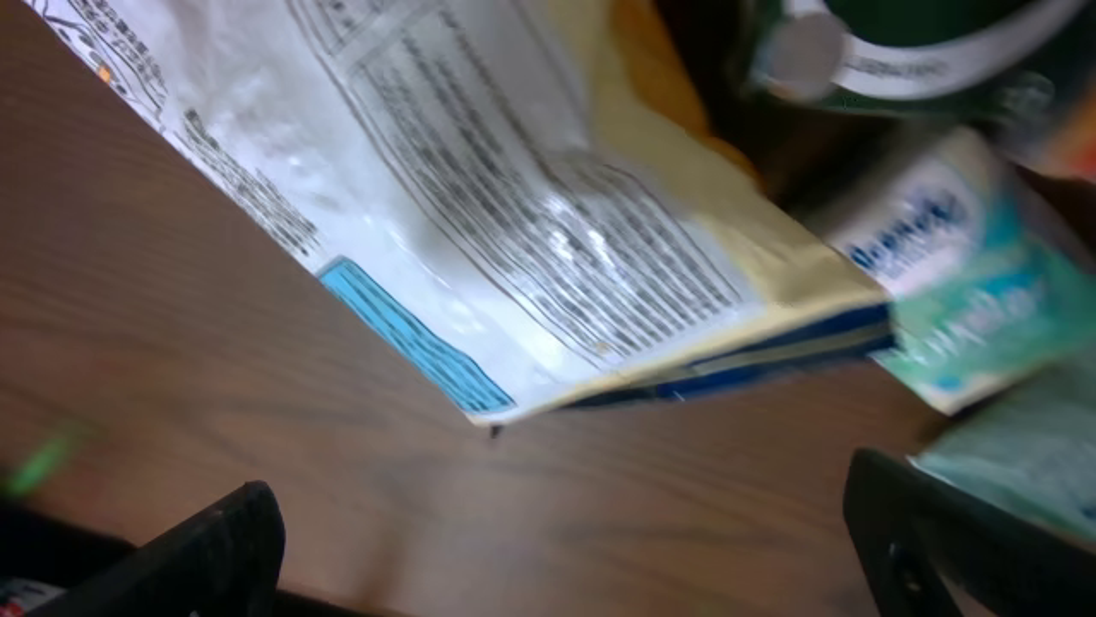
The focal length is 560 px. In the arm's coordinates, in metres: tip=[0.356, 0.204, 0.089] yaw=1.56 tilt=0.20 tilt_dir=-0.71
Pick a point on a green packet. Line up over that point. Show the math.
Green packet: pixel (1014, 456)
Spot straight below the gripper: (566, 361)
Gap right in the picture: about 0.145 m
Gap up in the picture: about -0.059 m
Picture right, in the arm's axes = (cos(yaw), sin(yaw)) = (cos(1.56), sin(1.56)) = (0.011, 1.000)
Picture up, in the arm's axes = (-sin(yaw), cos(yaw)) = (-1.000, 0.011)
Move = gap right * picture right + gap up * picture up = 0.145 * (0.011, 1.000) + (-0.059) * (-1.000, 0.011) = (0.061, 0.144) m
Target = tip + move = (0.356, 0.204) + (0.061, 0.144) = (0.417, 0.348) m
Length of the move = sqrt(0.061^2 + 0.144^2) = 0.156 m
Lined up already (within 0.02 m)? 0.156 >= 0.02, so no
